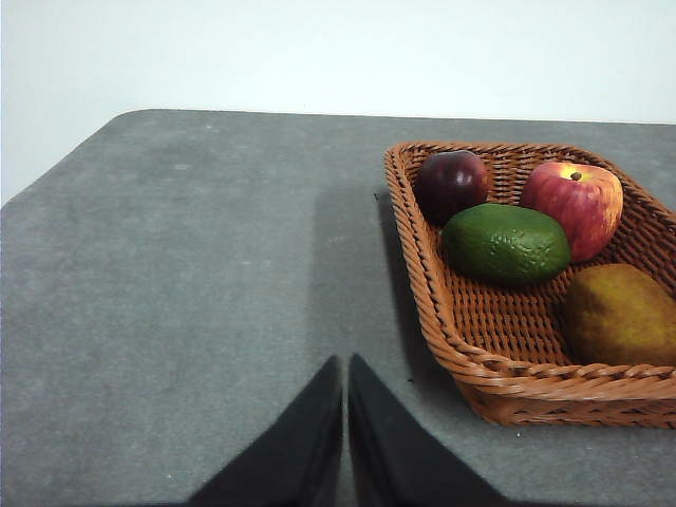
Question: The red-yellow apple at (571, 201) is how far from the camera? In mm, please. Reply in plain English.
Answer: Looking through the camera, the red-yellow apple at (571, 201) is about 334 millimetres away.

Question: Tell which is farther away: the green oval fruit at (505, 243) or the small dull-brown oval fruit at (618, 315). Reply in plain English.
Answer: Of the green oval fruit at (505, 243) and the small dull-brown oval fruit at (618, 315), the more distant from the viewpoint is the green oval fruit.

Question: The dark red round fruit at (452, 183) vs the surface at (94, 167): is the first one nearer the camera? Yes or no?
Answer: Yes

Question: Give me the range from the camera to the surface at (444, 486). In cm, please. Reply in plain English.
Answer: Along the camera's viewing axis, the surface at (444, 486) is 6.9 centimetres out.

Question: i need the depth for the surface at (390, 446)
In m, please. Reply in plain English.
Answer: The distance from the camera to the surface at (390, 446) is 0.080 metres.

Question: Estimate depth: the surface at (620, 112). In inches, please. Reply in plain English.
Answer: The range from the camera to the surface at (620, 112) is 28.8 inches.

